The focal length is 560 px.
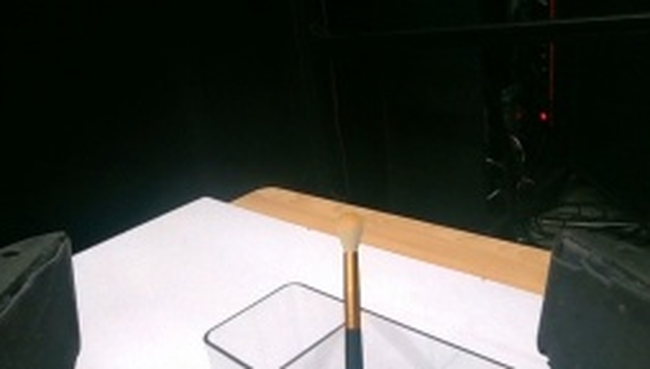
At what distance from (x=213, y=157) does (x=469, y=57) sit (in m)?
0.732

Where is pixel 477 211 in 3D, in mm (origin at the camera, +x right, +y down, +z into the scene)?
(446, 83, 1719)

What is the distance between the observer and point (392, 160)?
5.586 feet

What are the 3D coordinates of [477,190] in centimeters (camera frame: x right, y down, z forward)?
(43.9, 2.2, 169.6)

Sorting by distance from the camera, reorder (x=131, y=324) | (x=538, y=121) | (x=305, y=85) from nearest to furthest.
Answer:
(x=131, y=324)
(x=305, y=85)
(x=538, y=121)

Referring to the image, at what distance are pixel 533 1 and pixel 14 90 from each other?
1.622 meters

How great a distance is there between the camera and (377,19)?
163.7 cm

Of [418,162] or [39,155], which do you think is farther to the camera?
[418,162]

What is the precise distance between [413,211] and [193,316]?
4.414ft

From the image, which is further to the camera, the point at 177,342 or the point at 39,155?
the point at 39,155

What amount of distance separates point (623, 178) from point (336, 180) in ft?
2.849

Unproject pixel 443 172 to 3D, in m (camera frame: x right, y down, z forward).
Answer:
(0.342, -0.031, 1.691)

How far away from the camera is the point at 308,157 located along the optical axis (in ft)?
5.354

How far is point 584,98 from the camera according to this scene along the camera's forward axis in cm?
195.2

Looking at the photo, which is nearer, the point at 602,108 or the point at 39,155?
the point at 39,155

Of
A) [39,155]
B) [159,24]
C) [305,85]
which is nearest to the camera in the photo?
[39,155]

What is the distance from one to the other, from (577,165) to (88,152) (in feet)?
5.414

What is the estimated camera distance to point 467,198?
1.709 metres

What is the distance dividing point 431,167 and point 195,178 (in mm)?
693

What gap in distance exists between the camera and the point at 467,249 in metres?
0.547

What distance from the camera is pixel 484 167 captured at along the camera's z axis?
1.696m

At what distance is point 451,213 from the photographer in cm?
173.4

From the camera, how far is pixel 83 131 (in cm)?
120.5
